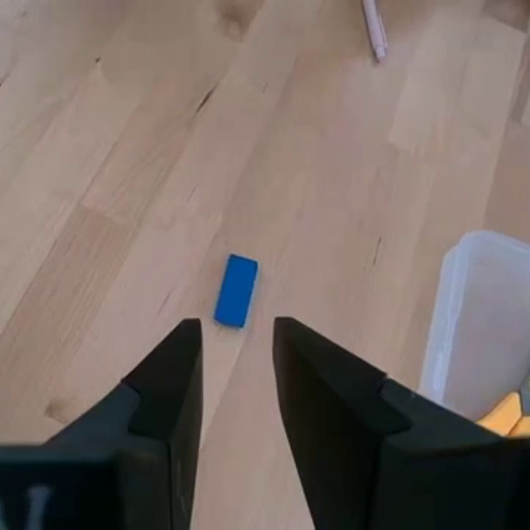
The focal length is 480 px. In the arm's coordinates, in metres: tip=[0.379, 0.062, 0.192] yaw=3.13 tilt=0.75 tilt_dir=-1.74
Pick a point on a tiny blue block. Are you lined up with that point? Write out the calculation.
Tiny blue block: at (236, 292)
Spot straight below the gripper: (167, 412)
Offset right in the image ≈ 0.044 m
Offset up in the image ≈ 0.079 m
Image right, in the arm's axes = (cos(yaw), sin(yaw)) = (cos(3.13), sin(3.13)) = (-1.000, 0.012)
Image up, in the arm's axes = (-sin(yaw), cos(yaw)) = (-0.012, -1.000)
Move = offset right × image right + offset up × image up = 0.044 × (-1.000, 0.012) + 0.079 × (-0.012, -1.000) = (-0.045, -0.078) m
Goal = tip + move = (0.379, 0.062) + (-0.045, -0.078) = (0.334, -0.016) m
Distance to move = √((-0.045)² + (-0.078)²) = 0.090 m
Lined up (within 0.02 m)? 0.090 ≥ 0.02, so no
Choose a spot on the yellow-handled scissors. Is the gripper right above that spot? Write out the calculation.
Yellow-handled scissors: at (514, 418)
Spot straight below the gripper: (167, 412)
Offset right in the image ≈ 0.231 m
Offset up in the image ≈ -0.002 m
Image right, in the arm's axes = (cos(yaw), sin(yaw)) = (cos(3.13), sin(3.13)) = (-1.000, 0.012)
Image up, in the arm's axes = (-sin(yaw), cos(yaw)) = (-0.012, -1.000)
Move = offset right × image right + offset up × image up = 0.231 × (-1.000, 0.012) + (-0.002) × (-0.012, -1.000) = (-0.231, 0.005) m
Goal = tip + move = (0.379, 0.062) + (-0.231, 0.005) = (0.148, 0.067) m
Distance to move = √((-0.231)² + 0.005²) = 0.231 m
Lined up (within 0.02 m)? 0.231 ≥ 0.02, so no
